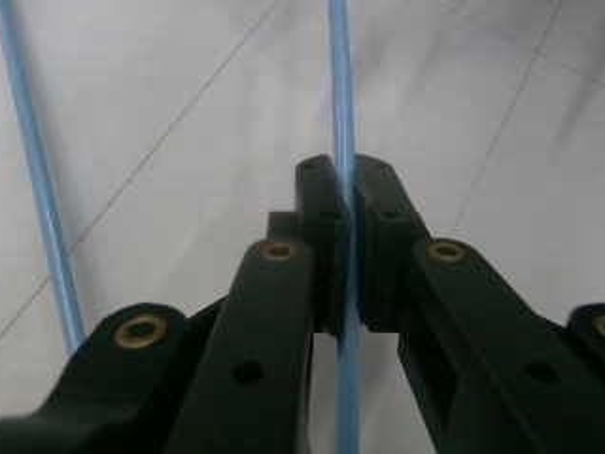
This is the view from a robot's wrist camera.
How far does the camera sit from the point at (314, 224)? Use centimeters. 8.4
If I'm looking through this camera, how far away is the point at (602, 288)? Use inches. 4.8
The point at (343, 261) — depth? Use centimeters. 8.6
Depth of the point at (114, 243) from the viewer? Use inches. 4.7
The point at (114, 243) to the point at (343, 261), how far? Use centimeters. 7.0
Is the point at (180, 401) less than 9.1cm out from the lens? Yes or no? Yes.
